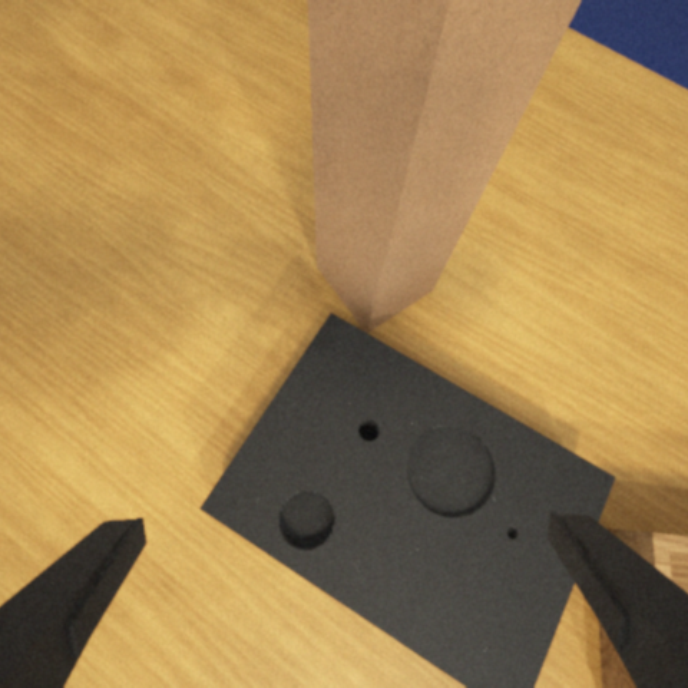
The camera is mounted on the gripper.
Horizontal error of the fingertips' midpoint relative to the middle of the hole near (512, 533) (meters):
0.08 m
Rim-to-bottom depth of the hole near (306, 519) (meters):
0.01 m
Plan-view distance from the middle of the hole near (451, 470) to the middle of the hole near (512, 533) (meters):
0.04 m
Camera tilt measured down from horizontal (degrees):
71°
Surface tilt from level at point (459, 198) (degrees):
90°
